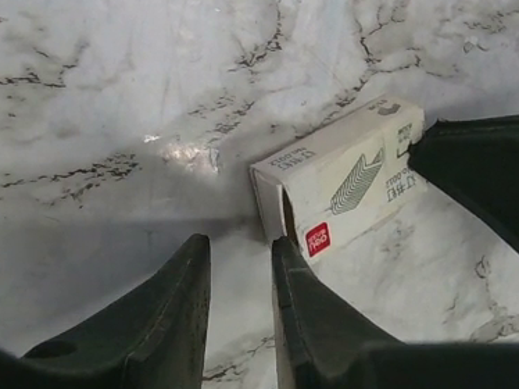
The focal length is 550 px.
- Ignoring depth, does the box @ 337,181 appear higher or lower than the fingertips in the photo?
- Higher
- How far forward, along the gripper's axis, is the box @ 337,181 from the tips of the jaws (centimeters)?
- About 1.7 centimeters
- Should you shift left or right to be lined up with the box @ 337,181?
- Right
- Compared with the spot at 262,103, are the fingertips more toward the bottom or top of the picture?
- Bottom
